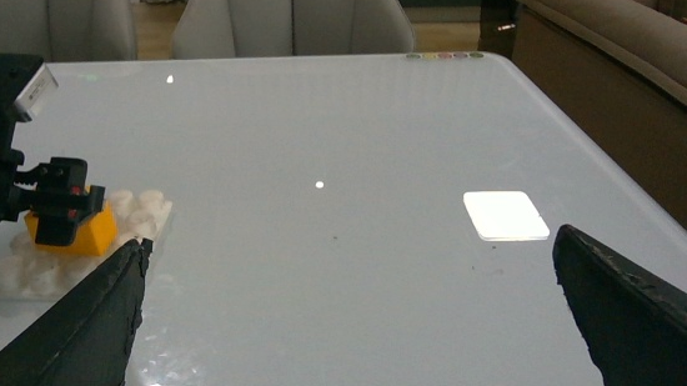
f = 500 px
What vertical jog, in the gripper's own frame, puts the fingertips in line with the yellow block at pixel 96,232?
down 21.7 cm
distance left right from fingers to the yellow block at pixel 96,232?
left 17.2 cm
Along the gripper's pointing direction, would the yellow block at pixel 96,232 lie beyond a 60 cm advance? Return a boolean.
false
